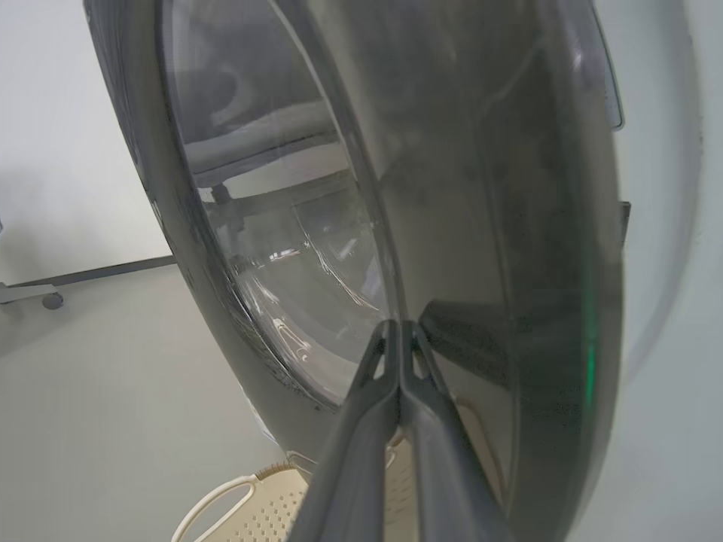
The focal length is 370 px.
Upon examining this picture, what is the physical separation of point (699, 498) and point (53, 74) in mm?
1856

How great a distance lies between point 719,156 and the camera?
10.3 cm

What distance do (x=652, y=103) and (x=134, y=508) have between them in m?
0.764

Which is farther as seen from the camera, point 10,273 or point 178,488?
point 10,273

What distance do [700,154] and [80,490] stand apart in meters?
0.860

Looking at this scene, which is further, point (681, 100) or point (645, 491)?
point (645, 491)

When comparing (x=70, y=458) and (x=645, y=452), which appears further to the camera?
(x=70, y=458)

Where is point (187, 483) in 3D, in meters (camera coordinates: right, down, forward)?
(-0.277, 0.339, 0.599)

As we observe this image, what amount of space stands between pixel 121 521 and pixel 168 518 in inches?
2.87

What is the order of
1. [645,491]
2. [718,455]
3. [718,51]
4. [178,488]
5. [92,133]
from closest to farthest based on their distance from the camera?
[718,51]
[718,455]
[645,491]
[178,488]
[92,133]

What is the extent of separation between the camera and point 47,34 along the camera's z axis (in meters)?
1.253

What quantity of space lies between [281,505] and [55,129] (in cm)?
158.9

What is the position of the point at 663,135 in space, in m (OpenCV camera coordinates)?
(0.100, -0.045, 0.113)

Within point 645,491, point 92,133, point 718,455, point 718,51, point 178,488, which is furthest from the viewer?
point 92,133

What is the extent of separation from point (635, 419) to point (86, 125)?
1767 mm

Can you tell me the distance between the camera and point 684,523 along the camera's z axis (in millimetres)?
155

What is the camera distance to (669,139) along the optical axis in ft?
0.368

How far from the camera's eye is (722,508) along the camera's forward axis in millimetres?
141

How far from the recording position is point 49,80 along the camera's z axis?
1.312 metres

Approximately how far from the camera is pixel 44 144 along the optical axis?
1395 mm

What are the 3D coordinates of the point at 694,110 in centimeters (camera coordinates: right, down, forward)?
(10.3, -5.0, 10.4)

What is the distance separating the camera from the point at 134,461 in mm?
655

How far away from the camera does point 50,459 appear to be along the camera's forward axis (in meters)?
0.682
